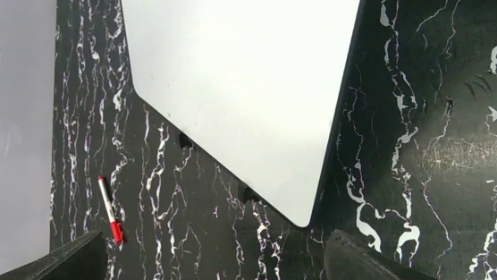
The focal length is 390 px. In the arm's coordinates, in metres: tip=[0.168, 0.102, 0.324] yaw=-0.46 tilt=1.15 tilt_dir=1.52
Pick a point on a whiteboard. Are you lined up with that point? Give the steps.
Whiteboard: pixel (239, 32)
Going straight down, the gripper lands at: (419, 231)
Offset right in the picture ~ -0.122 m
Offset up in the picture ~ 0.202 m
Picture right, in the arm's axes = (cos(yaw), sin(yaw)) = (cos(-0.46), sin(-0.46)) = (0.896, -0.444)
Picture up, in the arm's axes = (-sin(yaw), cos(yaw)) = (0.444, 0.896)
Move = offset right * picture right + offset up * picture up = -0.122 * (0.896, -0.444) + 0.202 * (0.444, 0.896) = (-0.020, 0.235) m
New position = tip + move = (0.168, 0.102) + (-0.020, 0.235) = (0.148, 0.337) m
Distance to move = sqrt((-0.020)**2 + 0.235**2) = 0.236 m
Lined up (within 0.02 m)? 0.236 >= 0.02, so no
